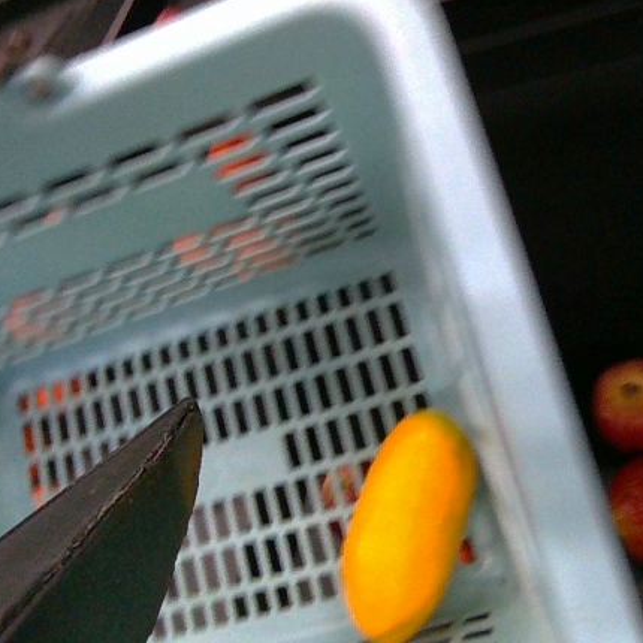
Along the gripper's pointing direction, how far is the fingertip plane from the smooth yellow-orange oval mango near (401, 546)?
A. 10.9 centimeters B. 15.6 centimeters
Answer:
A
With respect to the gripper, is the basket near (244, 213) located on the left or on the right?
A. right B. left
Answer:
B
Exercise: find the lateral displacement from the fingertips to the smooth yellow-orange oval mango near (401, 546).
Answer:
0.6 centimeters left
Is the basket near (244, 213) beyond where the jaws end up after a 10 centimeters advance along their pointing direction?
A. Yes B. No
Answer:
A
